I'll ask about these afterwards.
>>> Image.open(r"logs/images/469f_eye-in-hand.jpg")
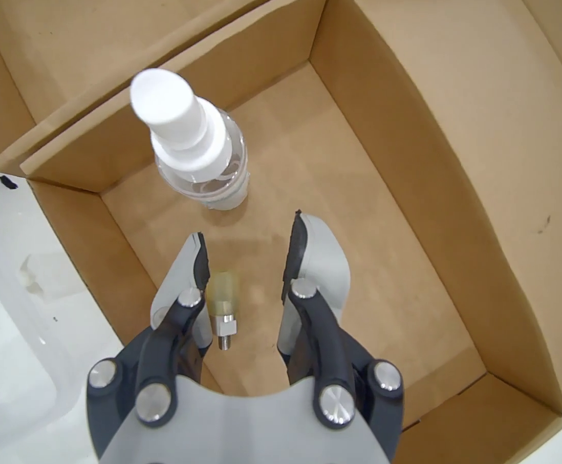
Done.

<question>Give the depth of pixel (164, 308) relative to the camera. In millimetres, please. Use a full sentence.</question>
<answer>By my estimate, pixel (164, 308) is 84 mm from the camera.</answer>
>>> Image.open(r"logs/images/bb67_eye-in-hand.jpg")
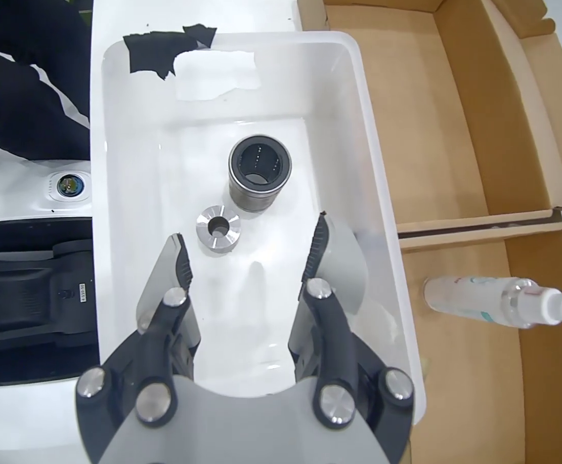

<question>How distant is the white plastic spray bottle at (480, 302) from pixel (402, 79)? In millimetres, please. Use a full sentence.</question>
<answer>The distance separating pixel (402, 79) and the white plastic spray bottle at (480, 302) is roughly 272 mm.</answer>
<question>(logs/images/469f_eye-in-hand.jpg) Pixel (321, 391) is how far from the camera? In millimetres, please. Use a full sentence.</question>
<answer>The depth of pixel (321, 391) is 59 mm.</answer>
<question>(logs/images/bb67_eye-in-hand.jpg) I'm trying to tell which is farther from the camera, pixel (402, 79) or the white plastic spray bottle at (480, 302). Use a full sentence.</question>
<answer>Looking at pixel (402, 79) and the white plastic spray bottle at (480, 302), the one further back is pixel (402, 79).</answer>
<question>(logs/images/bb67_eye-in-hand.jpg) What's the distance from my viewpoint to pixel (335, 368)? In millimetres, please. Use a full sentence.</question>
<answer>Along the camera's viewing axis, pixel (335, 368) is 66 mm out.</answer>
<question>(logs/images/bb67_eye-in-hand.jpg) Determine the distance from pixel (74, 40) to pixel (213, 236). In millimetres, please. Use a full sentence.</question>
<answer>The 3D distance between pixel (74, 40) and pixel (213, 236) comes to 542 mm.</answer>
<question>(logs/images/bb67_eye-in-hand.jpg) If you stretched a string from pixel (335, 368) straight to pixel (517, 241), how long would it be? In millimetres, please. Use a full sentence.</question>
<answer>Going straight from pixel (335, 368) to pixel (517, 241) covers 350 mm.</answer>
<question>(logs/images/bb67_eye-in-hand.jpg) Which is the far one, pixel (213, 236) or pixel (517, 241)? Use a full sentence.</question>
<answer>Seen from the camera, of pixel (213, 236) and pixel (517, 241) the further one is pixel (517, 241).</answer>
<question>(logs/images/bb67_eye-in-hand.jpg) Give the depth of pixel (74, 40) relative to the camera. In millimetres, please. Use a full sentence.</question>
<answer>The distance between the lens and pixel (74, 40) is 405 mm.</answer>
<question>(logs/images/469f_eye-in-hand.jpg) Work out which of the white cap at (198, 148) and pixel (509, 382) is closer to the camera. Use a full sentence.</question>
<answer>Checking the white cap at (198, 148) against pixel (509, 382), the one with less depth is the white cap at (198, 148).</answer>
